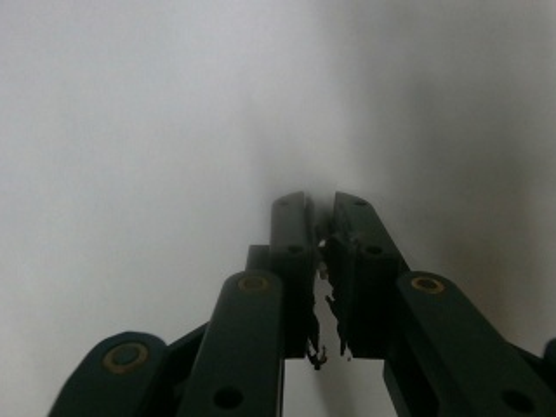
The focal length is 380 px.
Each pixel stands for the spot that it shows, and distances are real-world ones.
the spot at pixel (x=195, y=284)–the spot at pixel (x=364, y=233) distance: 60 millimetres
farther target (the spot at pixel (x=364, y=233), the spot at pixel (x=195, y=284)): the spot at pixel (x=195, y=284)
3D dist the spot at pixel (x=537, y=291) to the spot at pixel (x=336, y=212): 72 millimetres
